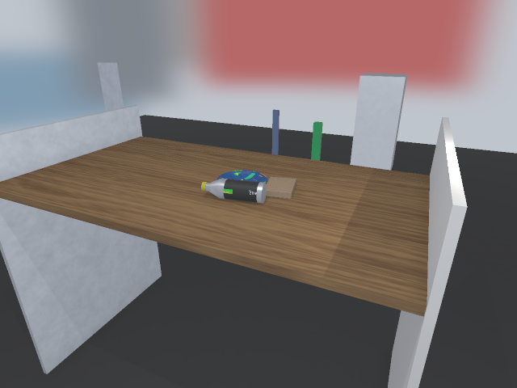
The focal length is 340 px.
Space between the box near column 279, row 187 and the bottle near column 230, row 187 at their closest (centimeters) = 1.5
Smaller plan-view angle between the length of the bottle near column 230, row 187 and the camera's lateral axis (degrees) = 15
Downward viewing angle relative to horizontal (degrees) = 24
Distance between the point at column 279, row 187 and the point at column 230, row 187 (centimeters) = 16.4
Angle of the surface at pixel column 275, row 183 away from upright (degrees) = 90
